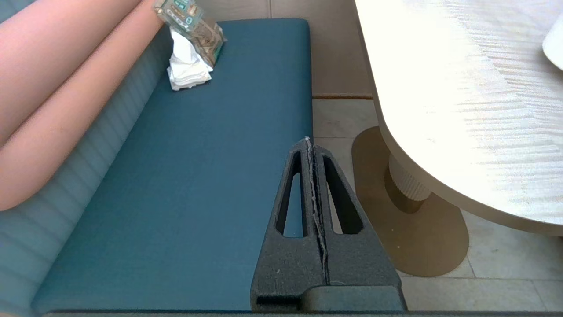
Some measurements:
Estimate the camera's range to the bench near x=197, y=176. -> 27.8 inches.
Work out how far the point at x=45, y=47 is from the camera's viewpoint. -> 20.6 inches.
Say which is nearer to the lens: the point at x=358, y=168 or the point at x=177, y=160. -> The point at x=177, y=160.
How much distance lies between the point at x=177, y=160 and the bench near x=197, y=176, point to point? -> 3.4 inches.
